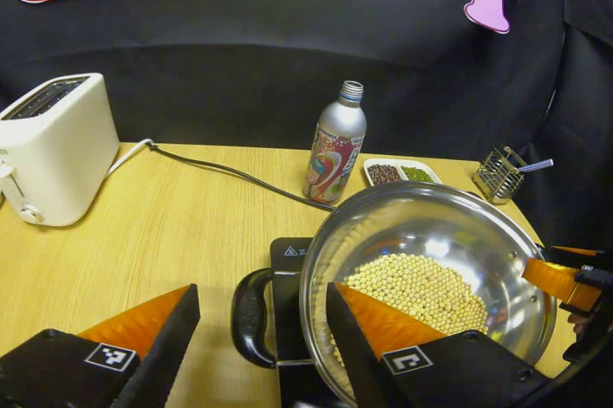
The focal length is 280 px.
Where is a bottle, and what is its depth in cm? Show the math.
Pixel: (336, 148)
Opposite edges: (314, 136), (361, 148)
Span in pixels = √((361 - 314)² + (148 - 136)²) = 49 px
Physical span ≈ 6.2 cm
Depth = focal length × physical span / span in pixels = 280 × 6.2 / 49 = 35.4 cm
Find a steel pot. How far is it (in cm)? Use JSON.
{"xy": [440, 222], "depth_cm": 25.0}
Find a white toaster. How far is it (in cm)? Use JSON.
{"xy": [46, 148], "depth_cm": 22.7}
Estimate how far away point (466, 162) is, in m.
0.547
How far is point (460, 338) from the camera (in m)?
0.071
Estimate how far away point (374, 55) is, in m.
0.513
